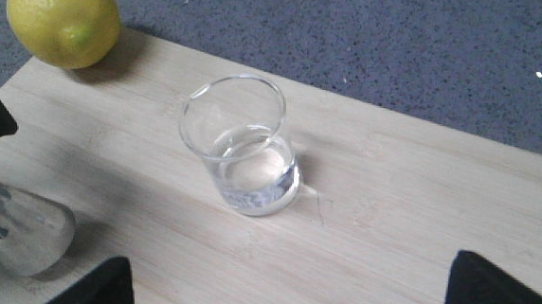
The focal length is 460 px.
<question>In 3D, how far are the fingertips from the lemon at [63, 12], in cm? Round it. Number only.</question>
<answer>24</answer>
